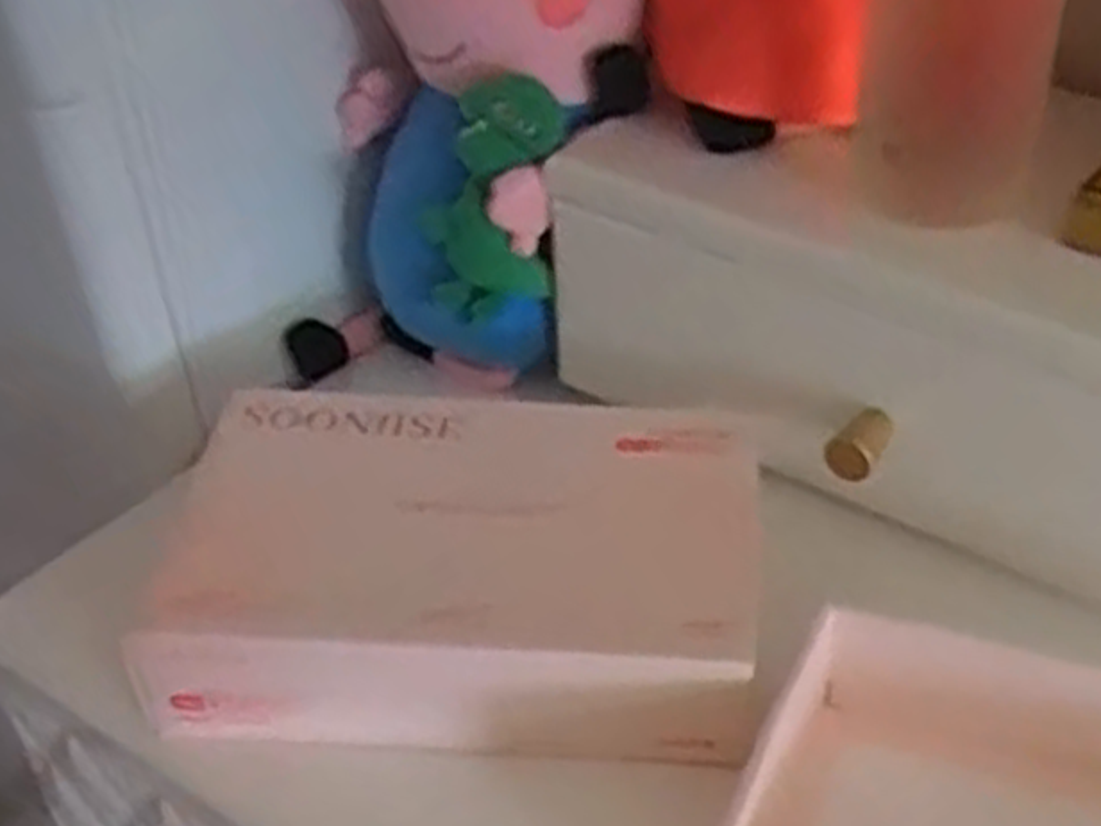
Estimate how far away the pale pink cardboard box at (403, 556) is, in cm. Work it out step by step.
Edge pixels: (163, 559), (761, 591)
True size: about 21.2 cm
Size in the image = sqrt((761 - 163)^2 + (591 - 559)^2) = 599 px
Focal length: about 1420 px
Depth = focal length * true size / size in the image = 1420 * 21.2 / 599 = 50.3 cm
